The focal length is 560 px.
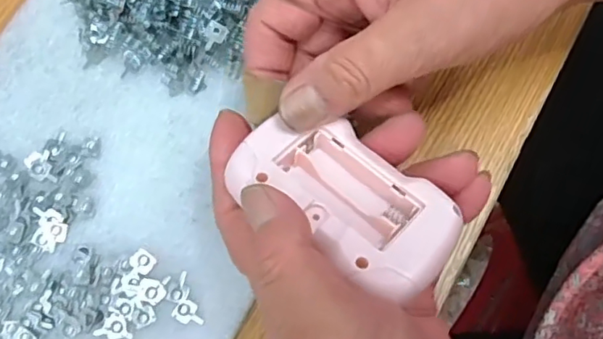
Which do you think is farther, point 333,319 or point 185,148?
point 185,148

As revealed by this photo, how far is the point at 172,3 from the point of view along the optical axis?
282mm

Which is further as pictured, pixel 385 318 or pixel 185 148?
pixel 185 148

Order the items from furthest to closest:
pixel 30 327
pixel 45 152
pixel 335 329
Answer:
pixel 45 152
pixel 30 327
pixel 335 329

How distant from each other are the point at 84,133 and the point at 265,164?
0.12m

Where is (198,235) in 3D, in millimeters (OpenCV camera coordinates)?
(-48, 31, 265)

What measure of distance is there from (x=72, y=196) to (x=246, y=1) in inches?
5.10

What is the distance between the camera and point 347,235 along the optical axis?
0.20 m

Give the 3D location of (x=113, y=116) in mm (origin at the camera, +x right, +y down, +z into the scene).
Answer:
(-95, -27, 285)

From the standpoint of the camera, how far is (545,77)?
0.29 meters

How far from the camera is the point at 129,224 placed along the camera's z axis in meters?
0.27

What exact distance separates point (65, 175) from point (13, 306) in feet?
0.21

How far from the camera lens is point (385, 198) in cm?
21.7

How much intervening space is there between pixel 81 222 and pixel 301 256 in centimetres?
13.6

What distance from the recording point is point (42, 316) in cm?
25.4

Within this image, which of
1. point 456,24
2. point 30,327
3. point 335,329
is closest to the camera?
point 335,329

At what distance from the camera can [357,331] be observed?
0.546 feet

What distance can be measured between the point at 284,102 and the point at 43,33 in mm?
168

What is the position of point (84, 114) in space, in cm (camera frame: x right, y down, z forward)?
(-11.1, -2.8, 28.7)

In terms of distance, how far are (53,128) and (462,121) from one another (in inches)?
8.16

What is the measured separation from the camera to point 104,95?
0.949ft

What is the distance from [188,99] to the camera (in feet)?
0.93

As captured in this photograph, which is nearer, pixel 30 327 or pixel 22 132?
pixel 30 327
